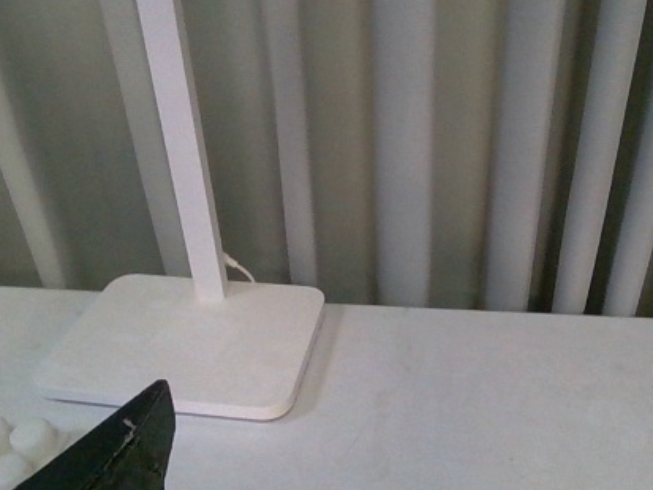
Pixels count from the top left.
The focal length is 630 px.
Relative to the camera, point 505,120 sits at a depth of fifty-one centimetres.
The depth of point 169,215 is fifty-nine centimetres.
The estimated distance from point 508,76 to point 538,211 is twelve centimetres.
